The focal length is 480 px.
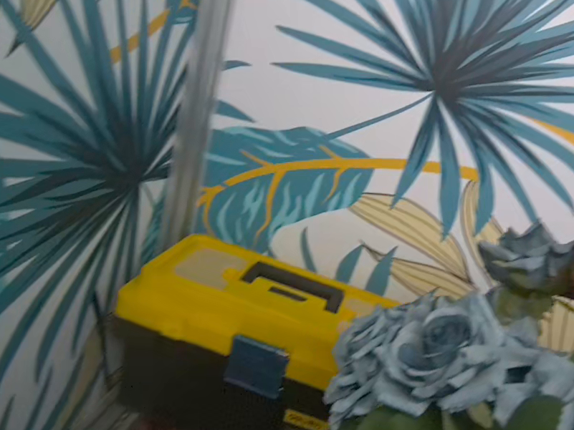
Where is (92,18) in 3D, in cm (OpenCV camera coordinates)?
(-16.9, -16.7, 46.8)

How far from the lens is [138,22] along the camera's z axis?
20.80 inches

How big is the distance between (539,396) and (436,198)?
0.443 m

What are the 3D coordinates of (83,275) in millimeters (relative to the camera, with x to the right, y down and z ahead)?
(-219, 61, 598)

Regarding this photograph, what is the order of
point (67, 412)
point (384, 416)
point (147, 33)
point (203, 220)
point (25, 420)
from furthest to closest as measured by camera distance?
point (203, 220) > point (67, 412) > point (25, 420) > point (147, 33) > point (384, 416)

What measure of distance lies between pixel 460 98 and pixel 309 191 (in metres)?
0.241

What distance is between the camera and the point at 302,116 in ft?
2.180

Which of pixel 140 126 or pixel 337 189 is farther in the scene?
pixel 337 189

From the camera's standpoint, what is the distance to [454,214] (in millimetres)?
640

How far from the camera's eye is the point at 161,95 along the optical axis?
622 mm

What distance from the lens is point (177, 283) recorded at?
597 mm

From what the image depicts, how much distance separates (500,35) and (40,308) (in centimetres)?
59.1

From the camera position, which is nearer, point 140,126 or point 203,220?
point 140,126

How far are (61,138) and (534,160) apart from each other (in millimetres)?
539

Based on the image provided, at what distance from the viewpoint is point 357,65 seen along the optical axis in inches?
24.57

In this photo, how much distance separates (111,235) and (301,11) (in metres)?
0.348

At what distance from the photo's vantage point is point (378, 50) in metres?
0.611

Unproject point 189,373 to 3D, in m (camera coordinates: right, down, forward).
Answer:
(-0.107, 0.174, 0.609)

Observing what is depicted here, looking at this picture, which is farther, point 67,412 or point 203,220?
point 203,220

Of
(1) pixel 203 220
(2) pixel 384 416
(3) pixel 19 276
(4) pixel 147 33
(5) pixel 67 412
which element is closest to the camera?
(2) pixel 384 416

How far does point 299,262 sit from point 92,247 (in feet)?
0.882

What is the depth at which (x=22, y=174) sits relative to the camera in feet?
1.508

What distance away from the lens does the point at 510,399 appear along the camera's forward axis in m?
0.226
